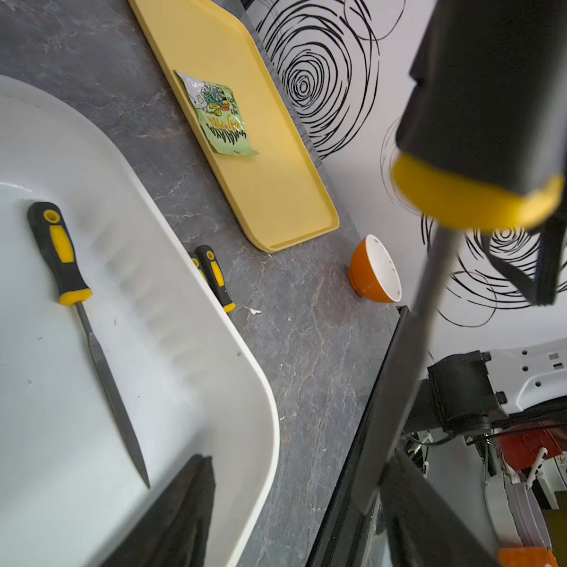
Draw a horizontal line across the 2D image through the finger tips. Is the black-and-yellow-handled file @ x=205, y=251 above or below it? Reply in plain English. The black-and-yellow-handled file @ x=205, y=251 appears above the finger tips in the 2D image.
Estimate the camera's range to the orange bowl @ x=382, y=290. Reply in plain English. The z-distance from the camera to the orange bowl @ x=382, y=290 is 0.508m.
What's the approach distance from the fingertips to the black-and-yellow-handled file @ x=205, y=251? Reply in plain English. Looking down the gripper's axis, the fingertips are behind the black-and-yellow-handled file @ x=205, y=251 by 0.206m.
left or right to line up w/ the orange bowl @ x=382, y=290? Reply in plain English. Relative to the end effector, the orange bowl @ x=382, y=290 falls on the right.
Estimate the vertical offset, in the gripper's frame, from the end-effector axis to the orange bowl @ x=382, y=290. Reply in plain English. The up/down offset of the orange bowl @ x=382, y=290 from the tool axis, in the tool frame, is 0.146m down.
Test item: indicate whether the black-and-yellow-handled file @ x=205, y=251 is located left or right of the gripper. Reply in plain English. Horizontally, the black-and-yellow-handled file @ x=205, y=251 is offset from the gripper to the left.
